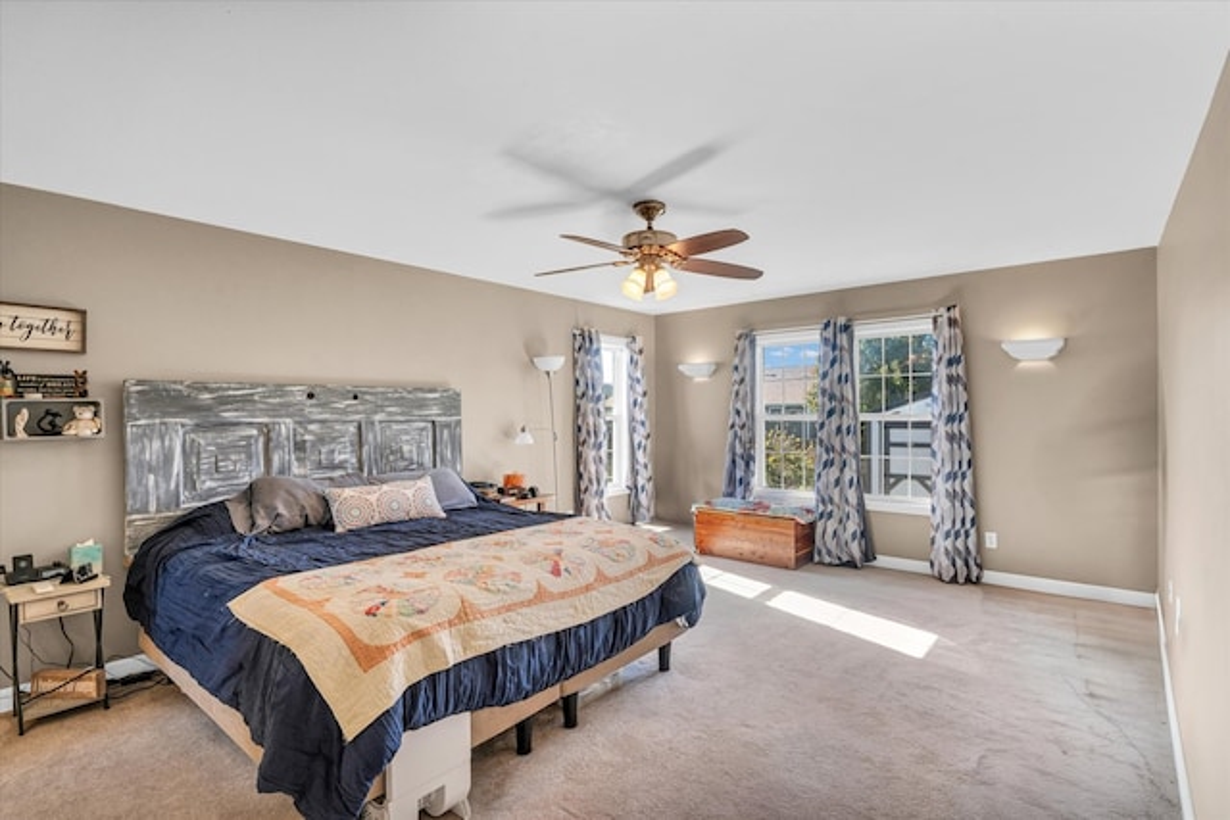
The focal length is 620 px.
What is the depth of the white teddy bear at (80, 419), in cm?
313.7
